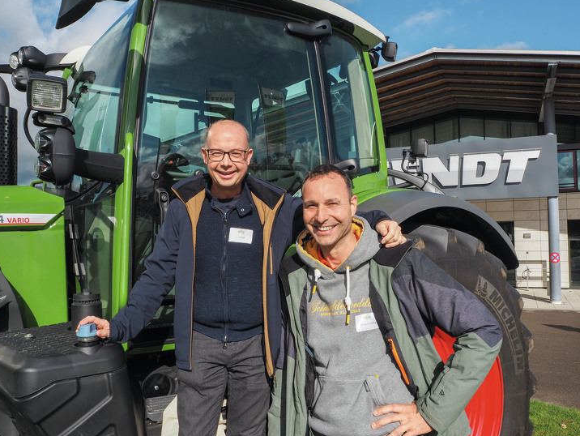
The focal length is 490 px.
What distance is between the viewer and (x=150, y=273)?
205 centimetres

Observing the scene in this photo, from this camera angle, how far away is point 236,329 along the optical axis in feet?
6.62

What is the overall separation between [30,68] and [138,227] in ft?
4.89

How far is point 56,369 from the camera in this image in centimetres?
178

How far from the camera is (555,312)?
11.6 m

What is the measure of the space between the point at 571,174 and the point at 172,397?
52.8ft

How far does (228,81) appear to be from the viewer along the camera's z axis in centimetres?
256

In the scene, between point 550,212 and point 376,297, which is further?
point 550,212

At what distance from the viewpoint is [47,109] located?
6.34ft

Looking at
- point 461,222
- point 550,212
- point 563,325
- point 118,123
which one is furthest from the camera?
point 550,212

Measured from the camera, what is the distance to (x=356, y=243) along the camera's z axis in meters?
1.84

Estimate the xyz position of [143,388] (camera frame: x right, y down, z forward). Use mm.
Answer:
(-676, 788, 2282)

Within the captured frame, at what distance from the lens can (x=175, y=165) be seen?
7.93ft

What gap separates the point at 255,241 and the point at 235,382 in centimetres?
59

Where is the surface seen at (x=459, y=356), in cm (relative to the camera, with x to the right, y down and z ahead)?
(56, 46, 163)

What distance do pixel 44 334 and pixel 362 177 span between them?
1854 millimetres

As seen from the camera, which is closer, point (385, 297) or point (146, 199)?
point (385, 297)

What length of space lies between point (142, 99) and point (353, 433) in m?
1.71

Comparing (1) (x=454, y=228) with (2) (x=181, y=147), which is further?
(1) (x=454, y=228)

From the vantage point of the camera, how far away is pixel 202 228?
2.07 metres

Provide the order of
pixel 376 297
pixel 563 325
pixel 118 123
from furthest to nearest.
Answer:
pixel 563 325
pixel 118 123
pixel 376 297

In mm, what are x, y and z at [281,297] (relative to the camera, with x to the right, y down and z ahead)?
(-36, 330, 2065)

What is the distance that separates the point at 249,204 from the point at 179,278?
42 centimetres
